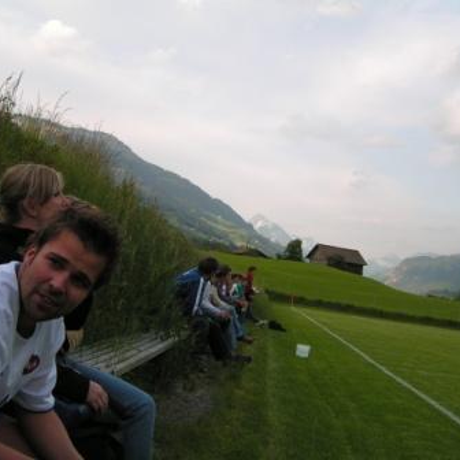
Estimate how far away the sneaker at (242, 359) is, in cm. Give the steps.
Edges: (230, 357), (252, 360)
Physical size parallel to the image plane ≈ 26.8 cm
Size in pixels = √((252 - 230)² + (360 - 357)²) = 22 px
Focal length ≈ 670 px
Distance = focal length · physical size / size in pixels = 670 · 26.8 / 22 = 816.2 cm
